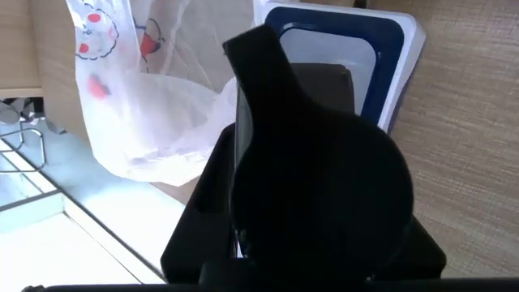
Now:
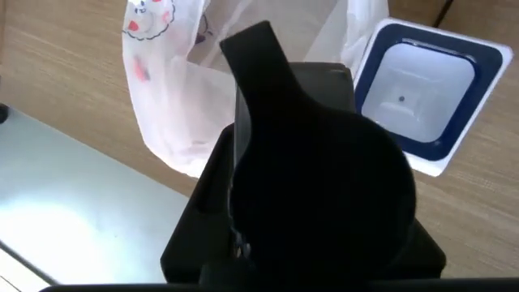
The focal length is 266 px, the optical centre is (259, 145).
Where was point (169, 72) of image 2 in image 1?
[124, 85]
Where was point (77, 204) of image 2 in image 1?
[150, 192]
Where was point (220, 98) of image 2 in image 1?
[175, 103]
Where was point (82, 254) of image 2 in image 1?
[158, 234]
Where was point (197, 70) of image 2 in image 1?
[154, 78]
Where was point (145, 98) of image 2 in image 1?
[100, 114]
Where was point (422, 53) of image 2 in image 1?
[316, 38]
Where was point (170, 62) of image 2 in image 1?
[125, 74]
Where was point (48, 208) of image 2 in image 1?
[130, 196]
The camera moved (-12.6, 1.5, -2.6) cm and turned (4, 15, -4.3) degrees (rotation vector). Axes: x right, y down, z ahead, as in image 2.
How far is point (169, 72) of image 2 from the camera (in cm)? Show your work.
Match in image 1: (124, 85)
Lens distortion: small
Corrected for the turn = (124, 85) rotated by (-4, -15, 4.3) degrees = (29, 80)
Shift in x = 29 - 169 = -140 px
Pixels from centre = 29 - 259 = -230 px
Depth = (focal length * move right - pixels from centre * move ahead) / shift = (266 * (-12.6) - (-230) * (-2.6)) / (-140) = (-3351.6 - 598) / (-140) = -3949.6 / (-140) = 28.2 cm
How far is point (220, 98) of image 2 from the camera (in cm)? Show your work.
Match in image 1: (175, 103)
Lens distortion: small
Corrected for the turn = (175, 103) rotated by (-4, -15, 4.3) degrees = (94, 108)
Shift in x = 94 - 220 = -126 px
Pixels from centre = 94 - 259 = -165 px
Depth = (focal length * move right - pixels from centre * move ahead) / shift = (266 * (-12.6) - (-165) * (-2.6)) / (-126) = (-3351.6 - 429) / (-126) = -3780.6 / (-126) = 30.0 cm
